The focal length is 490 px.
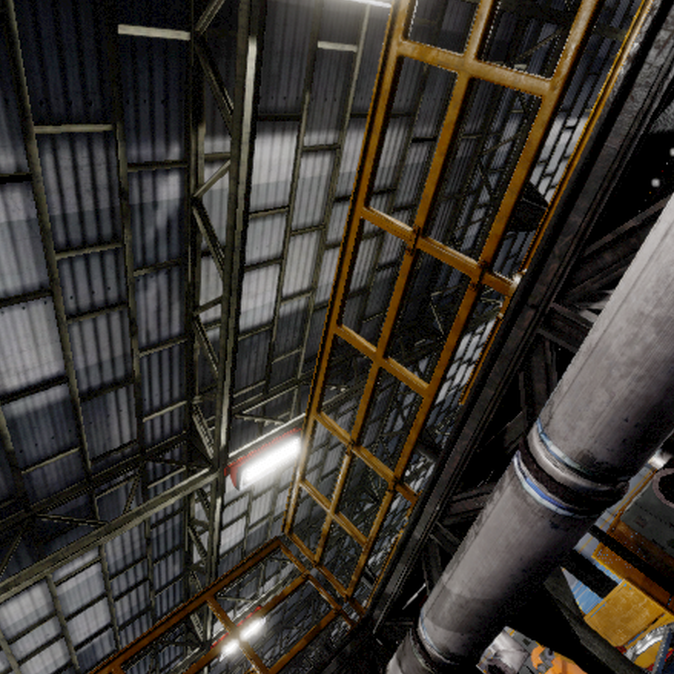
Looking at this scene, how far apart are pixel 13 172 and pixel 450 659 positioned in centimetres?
601

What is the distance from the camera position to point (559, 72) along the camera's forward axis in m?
2.36

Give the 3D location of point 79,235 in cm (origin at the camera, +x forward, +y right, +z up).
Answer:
(596, -314, 122)

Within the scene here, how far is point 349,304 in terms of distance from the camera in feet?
37.1

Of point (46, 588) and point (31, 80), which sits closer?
point (31, 80)

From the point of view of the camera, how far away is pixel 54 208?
220 inches

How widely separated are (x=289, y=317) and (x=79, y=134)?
519 cm

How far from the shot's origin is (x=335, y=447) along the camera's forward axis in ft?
49.0

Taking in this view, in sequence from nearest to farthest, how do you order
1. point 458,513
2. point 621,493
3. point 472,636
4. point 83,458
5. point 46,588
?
point 621,493
point 472,636
point 458,513
point 83,458
point 46,588

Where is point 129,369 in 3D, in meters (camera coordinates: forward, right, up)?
(7.61, -3.24, -0.51)

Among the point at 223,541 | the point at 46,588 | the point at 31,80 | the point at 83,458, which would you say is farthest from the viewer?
the point at 223,541

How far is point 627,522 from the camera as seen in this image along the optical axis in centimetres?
1200

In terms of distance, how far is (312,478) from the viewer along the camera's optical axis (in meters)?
15.1

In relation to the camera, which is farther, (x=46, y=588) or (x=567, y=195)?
(x=46, y=588)

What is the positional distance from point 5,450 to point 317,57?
7044mm

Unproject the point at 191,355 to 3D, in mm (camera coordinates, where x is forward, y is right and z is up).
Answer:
(8184, -2451, -317)

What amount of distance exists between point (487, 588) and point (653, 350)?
178 centimetres

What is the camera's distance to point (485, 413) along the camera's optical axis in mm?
3181

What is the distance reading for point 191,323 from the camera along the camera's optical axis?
7.78 meters

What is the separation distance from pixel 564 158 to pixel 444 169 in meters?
15.2

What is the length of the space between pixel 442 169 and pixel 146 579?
11.6 metres

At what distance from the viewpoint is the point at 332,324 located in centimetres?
401

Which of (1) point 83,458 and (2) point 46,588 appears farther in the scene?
(2) point 46,588
